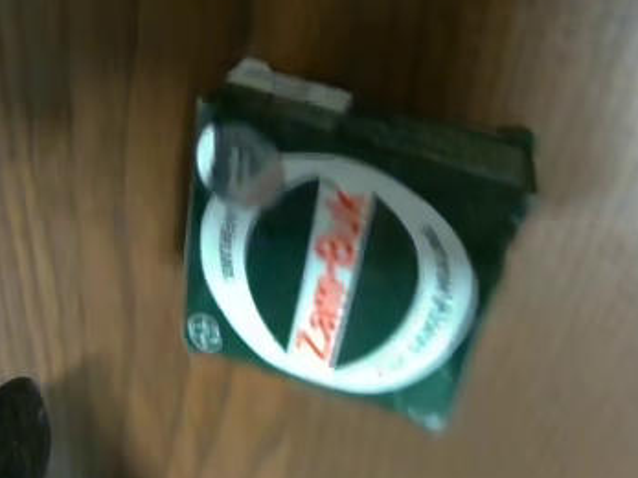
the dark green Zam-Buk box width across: 6.1cm
